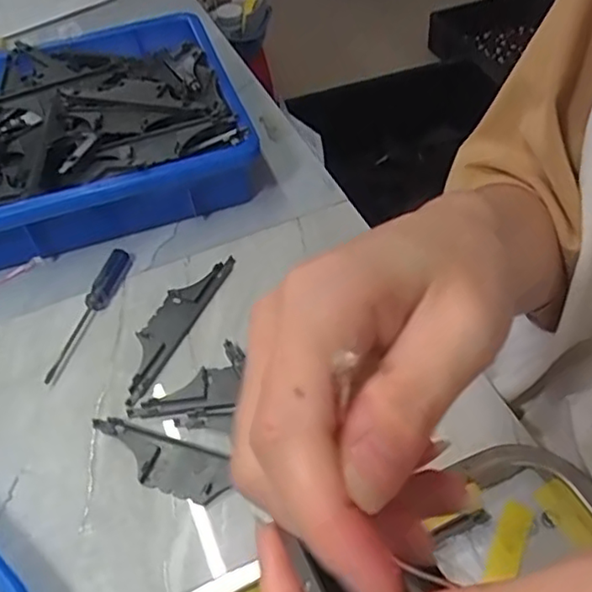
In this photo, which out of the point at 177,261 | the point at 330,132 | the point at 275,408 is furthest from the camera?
the point at 330,132

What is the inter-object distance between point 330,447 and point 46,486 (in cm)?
30.4

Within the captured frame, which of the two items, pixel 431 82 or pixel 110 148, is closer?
pixel 110 148

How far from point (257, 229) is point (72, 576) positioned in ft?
0.921

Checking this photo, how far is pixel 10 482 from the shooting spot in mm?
381

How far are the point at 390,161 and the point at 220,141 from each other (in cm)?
98.1

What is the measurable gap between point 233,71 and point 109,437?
1.370ft

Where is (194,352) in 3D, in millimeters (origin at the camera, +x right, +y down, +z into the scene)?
(-70, 39, 433)

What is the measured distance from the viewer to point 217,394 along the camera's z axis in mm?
407

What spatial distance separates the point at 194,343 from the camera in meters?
0.438

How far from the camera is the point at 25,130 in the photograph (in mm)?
544

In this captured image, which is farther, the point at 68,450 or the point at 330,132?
the point at 330,132

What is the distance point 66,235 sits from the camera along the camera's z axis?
0.484m

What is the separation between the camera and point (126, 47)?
0.607 metres

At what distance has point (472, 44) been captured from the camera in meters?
2.106

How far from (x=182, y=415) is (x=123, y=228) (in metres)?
0.177

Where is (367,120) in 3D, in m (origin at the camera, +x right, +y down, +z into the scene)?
(0.156, -0.381, 1.369)

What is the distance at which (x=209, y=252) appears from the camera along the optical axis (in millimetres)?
491

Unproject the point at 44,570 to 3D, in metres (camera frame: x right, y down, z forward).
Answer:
(-0.138, 0.151, 0.346)

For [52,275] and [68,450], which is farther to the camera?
[52,275]

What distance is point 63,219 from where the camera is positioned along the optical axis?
0.468m

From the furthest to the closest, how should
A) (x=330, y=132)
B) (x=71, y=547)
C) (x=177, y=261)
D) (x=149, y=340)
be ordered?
1. (x=330, y=132)
2. (x=177, y=261)
3. (x=149, y=340)
4. (x=71, y=547)

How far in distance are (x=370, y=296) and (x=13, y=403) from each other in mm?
343
